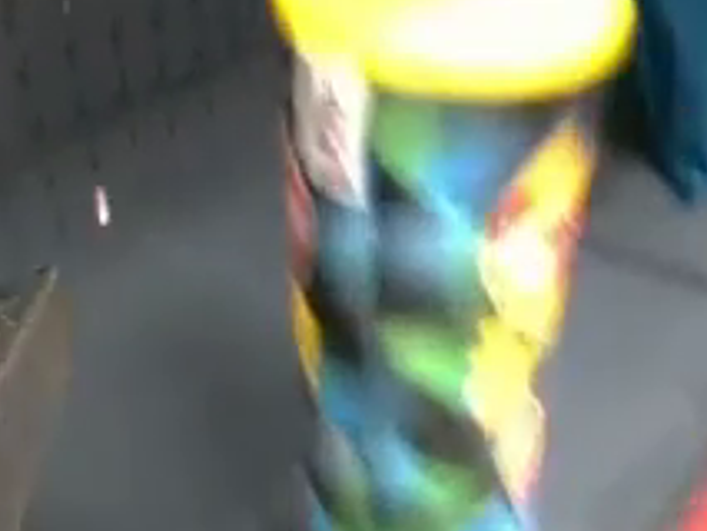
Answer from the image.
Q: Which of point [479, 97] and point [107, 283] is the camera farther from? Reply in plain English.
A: Point [107, 283] is the more distant one.
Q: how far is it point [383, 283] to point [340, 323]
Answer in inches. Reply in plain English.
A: Just about 0.7 in.
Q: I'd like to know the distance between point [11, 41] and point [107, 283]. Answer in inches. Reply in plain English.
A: approx 4.2 in
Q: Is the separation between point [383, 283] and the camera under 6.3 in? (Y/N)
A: N
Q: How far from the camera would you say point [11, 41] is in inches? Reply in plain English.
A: Roughly 18.1 in from the viewpoint.
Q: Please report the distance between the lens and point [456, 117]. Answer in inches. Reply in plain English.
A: Looks like 7.9 in.
